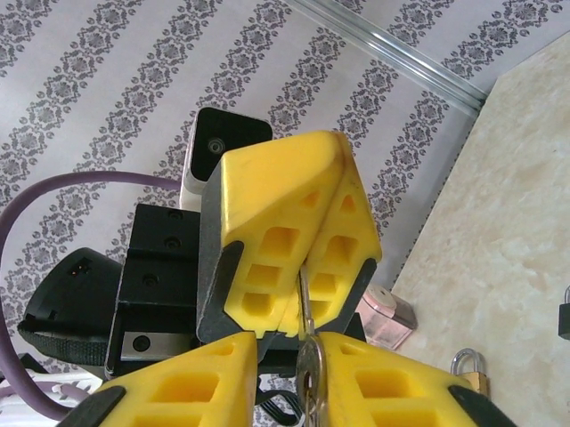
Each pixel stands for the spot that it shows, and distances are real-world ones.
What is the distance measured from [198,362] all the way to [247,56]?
0.756 metres

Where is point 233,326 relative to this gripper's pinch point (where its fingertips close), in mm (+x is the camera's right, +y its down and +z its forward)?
(-16, -1, 15)

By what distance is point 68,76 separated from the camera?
0.687 metres

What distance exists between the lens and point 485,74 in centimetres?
69.6

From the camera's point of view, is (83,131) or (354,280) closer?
(354,280)

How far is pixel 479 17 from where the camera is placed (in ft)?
1.954

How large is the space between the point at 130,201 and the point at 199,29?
0.383 meters

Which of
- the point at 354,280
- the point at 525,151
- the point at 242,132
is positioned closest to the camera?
the point at 354,280

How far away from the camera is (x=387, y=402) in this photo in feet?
0.196

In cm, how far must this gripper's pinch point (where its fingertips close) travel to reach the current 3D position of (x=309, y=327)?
0.8

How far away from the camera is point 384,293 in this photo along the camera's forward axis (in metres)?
0.525

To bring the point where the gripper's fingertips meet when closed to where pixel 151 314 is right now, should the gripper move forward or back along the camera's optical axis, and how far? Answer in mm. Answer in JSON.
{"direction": "forward", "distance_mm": 43}

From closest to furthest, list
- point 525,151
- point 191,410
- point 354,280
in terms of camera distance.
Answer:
point 191,410
point 354,280
point 525,151

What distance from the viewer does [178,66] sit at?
714mm

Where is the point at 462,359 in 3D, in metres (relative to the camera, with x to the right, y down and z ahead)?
(0.198, 0.159, 0.387)

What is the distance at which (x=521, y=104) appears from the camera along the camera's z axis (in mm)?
554

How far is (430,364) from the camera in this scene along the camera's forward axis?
0.433 metres

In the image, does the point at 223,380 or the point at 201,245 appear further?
the point at 201,245

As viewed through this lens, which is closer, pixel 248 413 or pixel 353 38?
pixel 248 413

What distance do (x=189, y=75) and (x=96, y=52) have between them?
0.187 metres

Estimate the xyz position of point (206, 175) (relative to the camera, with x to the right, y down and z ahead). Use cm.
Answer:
(-3.9, -2.0, 17.2)

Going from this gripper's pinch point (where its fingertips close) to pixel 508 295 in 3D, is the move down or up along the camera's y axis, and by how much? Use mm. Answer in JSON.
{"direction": "down", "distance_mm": 49}

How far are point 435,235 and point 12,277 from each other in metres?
0.779

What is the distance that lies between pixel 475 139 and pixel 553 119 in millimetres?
185

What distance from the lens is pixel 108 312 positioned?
0.625ft

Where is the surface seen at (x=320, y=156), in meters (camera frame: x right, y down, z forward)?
(0.009, -0.016, 0.092)

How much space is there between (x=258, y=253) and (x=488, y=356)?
1.195ft
